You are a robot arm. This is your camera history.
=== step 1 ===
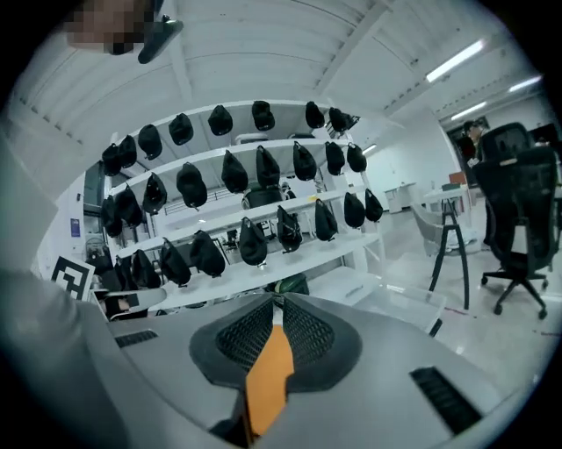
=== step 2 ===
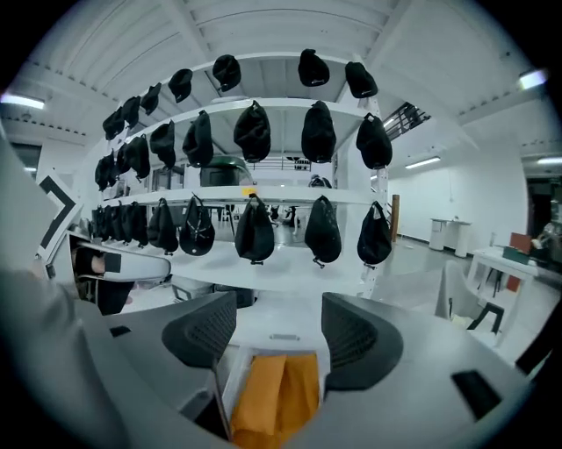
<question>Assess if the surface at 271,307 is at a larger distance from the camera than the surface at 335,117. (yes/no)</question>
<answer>Yes.</answer>
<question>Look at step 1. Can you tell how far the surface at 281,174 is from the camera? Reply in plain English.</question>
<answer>Relative to the camera, the surface at 281,174 sits at a depth of 139.1 cm.</answer>
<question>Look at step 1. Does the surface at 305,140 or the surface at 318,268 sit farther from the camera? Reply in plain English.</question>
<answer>Between the surface at 305,140 and the surface at 318,268, the one lying at greater depth is the surface at 318,268.</answer>
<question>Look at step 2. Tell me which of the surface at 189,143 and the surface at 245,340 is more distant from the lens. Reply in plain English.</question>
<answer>Comparing the surface at 189,143 with the surface at 245,340, the object at greater depth is the surface at 245,340.</answer>
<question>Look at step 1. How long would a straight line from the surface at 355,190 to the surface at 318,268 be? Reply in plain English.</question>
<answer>The distance separating the surface at 355,190 and the surface at 318,268 is roughly 96.1 cm.</answer>
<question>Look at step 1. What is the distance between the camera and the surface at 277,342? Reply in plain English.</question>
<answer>The distance between the lens and the surface at 277,342 is 55.9 cm.</answer>
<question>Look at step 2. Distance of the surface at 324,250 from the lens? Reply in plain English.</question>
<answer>The distance from the camera to the surface at 324,250 is 46.6 cm.</answer>
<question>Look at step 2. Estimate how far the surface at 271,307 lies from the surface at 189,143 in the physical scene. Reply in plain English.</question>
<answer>In the real scene, the surface at 189,143 and the surface at 271,307 are separated by 113.7 cm, point to point.</answer>
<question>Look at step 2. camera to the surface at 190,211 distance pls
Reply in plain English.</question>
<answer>Measured from the camera, the surface at 190,211 is 47.9 cm away.</answer>
